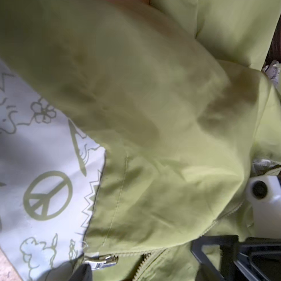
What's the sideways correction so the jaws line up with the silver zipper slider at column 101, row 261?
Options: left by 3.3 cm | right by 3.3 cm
left by 3.3 cm
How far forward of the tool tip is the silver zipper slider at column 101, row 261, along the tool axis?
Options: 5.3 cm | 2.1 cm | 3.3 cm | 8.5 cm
5.3 cm
